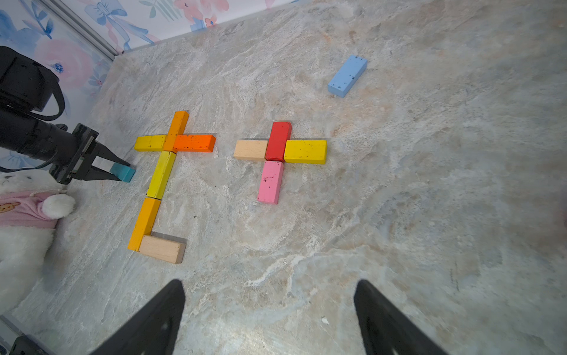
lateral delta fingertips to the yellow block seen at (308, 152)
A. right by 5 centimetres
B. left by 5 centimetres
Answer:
A.
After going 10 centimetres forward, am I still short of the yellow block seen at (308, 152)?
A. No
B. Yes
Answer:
B.
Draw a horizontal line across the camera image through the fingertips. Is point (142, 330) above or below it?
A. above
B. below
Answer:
B.
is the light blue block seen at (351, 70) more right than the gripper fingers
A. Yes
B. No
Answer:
A.
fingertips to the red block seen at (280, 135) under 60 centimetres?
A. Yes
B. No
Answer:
A.
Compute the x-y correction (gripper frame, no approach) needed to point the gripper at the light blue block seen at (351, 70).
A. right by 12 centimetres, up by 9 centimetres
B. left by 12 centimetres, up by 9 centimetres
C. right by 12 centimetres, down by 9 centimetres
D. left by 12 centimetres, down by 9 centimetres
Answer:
A.
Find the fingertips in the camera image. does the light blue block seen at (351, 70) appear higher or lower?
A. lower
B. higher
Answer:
B.
